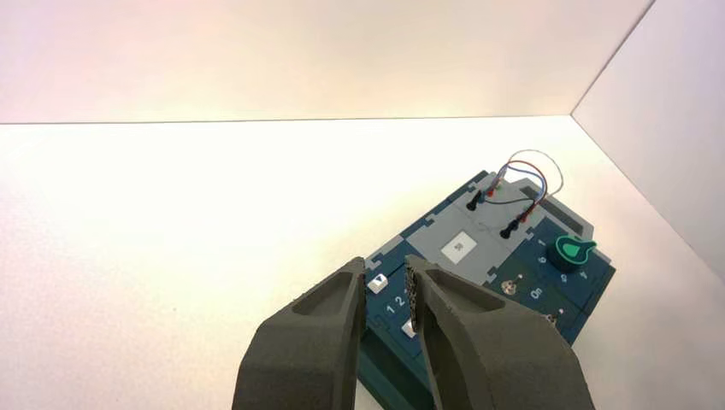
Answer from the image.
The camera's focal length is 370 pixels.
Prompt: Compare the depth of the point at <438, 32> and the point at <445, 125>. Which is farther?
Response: Of the pair the point at <438, 32> and the point at <445, 125>, the one farther out is the point at <445, 125>.

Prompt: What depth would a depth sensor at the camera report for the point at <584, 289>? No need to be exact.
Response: The estimated depth of the point at <584, 289> from the camera is 0.45 m.

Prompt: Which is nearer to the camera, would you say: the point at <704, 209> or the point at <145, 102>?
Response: Between the point at <704, 209> and the point at <145, 102>, the lens is nearest to the point at <145, 102>.

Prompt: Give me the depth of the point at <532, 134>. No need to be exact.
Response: The distance between the lens and the point at <532, 134> is 0.78 m.

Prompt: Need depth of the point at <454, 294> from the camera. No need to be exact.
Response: The camera's distance to the point at <454, 294> comes out to 0.10 m.

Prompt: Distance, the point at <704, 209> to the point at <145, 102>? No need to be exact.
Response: The estimated distance from the point at <145, 102> to the point at <704, 209> is 0.93 m.

